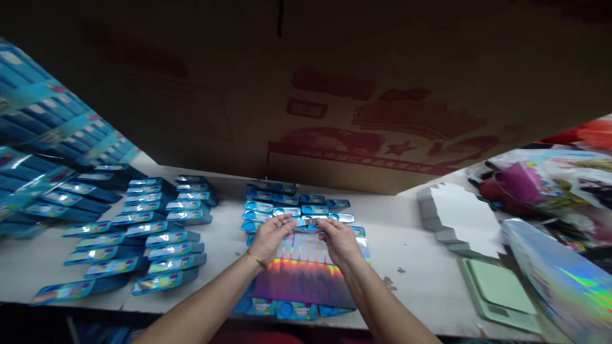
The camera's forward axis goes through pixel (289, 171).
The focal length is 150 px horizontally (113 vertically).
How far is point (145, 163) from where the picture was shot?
23.50 inches

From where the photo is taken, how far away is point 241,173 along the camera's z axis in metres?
0.653

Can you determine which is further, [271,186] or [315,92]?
[271,186]

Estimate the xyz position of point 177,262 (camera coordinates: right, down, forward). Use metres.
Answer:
(-0.246, 0.264, 0.327)

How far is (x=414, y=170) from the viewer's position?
17.48 inches

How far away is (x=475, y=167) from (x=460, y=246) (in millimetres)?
744

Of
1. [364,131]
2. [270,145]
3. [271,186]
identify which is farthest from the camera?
[271,186]

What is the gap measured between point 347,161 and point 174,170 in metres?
0.647

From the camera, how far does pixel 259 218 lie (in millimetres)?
419

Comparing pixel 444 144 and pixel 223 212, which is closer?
pixel 444 144

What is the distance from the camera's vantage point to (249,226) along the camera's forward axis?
0.404 meters

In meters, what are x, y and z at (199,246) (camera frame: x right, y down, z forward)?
(-0.259, 0.286, 0.431)

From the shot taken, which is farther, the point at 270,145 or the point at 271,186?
the point at 271,186

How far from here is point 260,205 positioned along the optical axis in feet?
1.435

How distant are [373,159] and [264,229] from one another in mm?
367

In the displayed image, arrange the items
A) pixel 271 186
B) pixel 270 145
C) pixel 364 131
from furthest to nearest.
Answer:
1. pixel 271 186
2. pixel 270 145
3. pixel 364 131

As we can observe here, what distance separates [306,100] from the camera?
0.265 metres

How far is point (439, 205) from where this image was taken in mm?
560

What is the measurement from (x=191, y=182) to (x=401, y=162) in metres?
0.629

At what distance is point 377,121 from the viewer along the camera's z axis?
296 mm

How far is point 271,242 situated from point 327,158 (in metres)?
0.302

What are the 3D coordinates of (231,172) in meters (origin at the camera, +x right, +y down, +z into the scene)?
(-0.247, 0.002, 0.635)

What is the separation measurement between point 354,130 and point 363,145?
6.7cm
